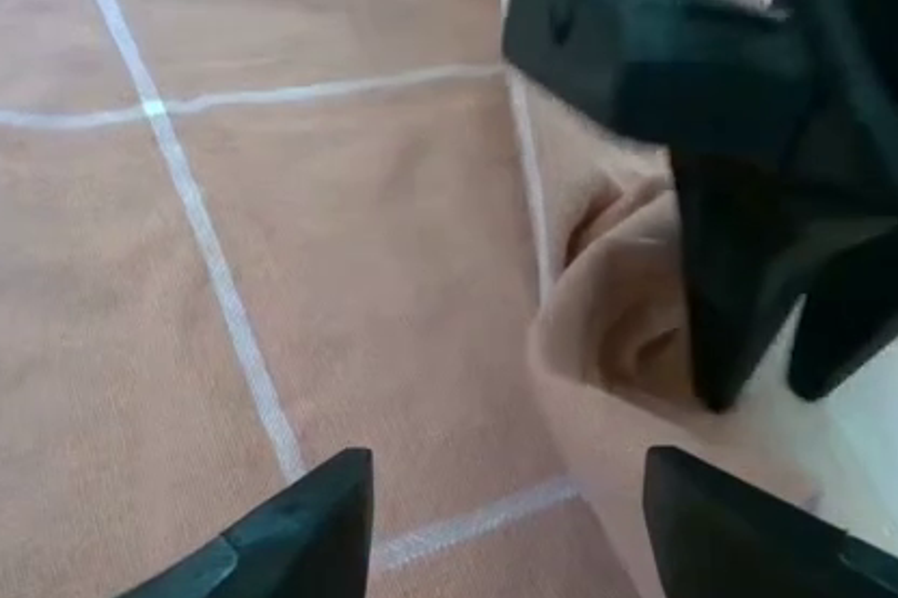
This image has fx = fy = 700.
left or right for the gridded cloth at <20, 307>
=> Left.
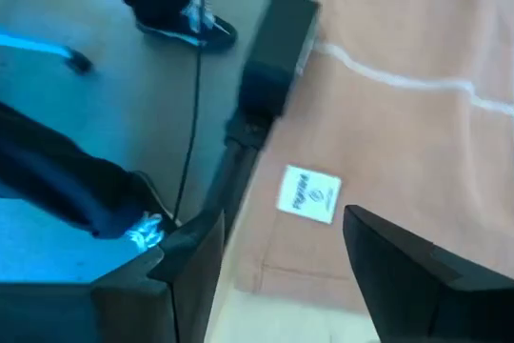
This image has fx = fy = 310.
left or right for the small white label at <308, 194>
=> Right.
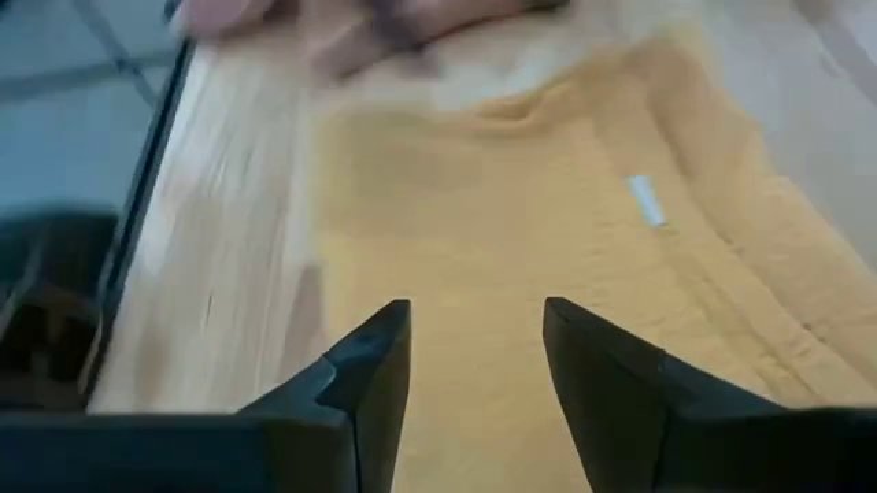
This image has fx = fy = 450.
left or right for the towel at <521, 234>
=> Right.
